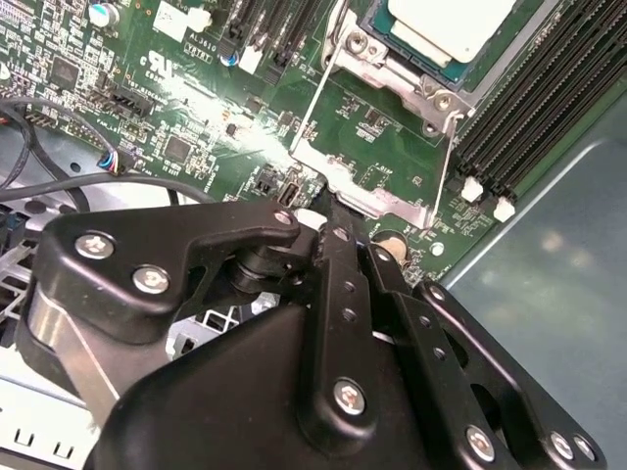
Question: Which is farther from the spot the photo was taken from, the surface at (384, 185) or the surface at (325, 357)? Reply in plain English.
Answer: Of the pair the surface at (384, 185) and the surface at (325, 357), the one farther out is the surface at (384, 185).

Question: Find the distance between the surface at (55, 58) and the surface at (286, 18). Report lengths in centimeters. Roughly is fine. Reply in plain English.
Answer: The surface at (55, 58) and the surface at (286, 18) sit about 11cm from each other.

Question: what's the real distance the surface at (384, 185) to the surface at (325, 357)
Report lengths in centimeters. Roughly is fine. Reply in plain English.
Answer: The distance of the surface at (384, 185) from the surface at (325, 357) is about 14cm.

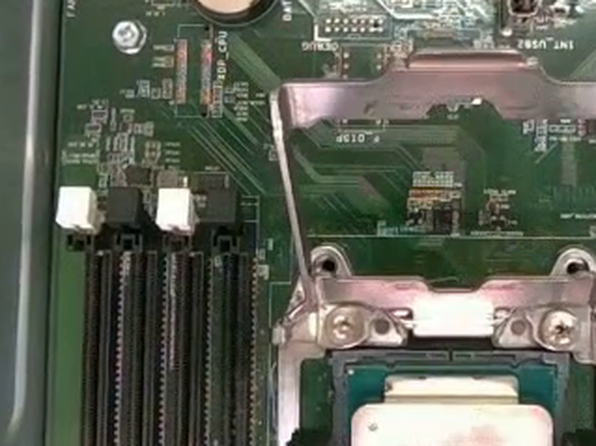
Question: Find the distance between the surface at (395, 260) and the silvery frame-shaped cpu cover seen at (458, 94). Report lengths in centimeters. Roughly is fine. Reply in plain English.
Answer: The surface at (395, 260) and the silvery frame-shaped cpu cover seen at (458, 94) sit about 4cm from each other.

Question: what's the real distance the surface at (533, 107) to the surface at (350, 314)
Report lengths in centimeters. Roughly is fine. Reply in plain English.
Answer: The distance of the surface at (533, 107) from the surface at (350, 314) is about 6cm.

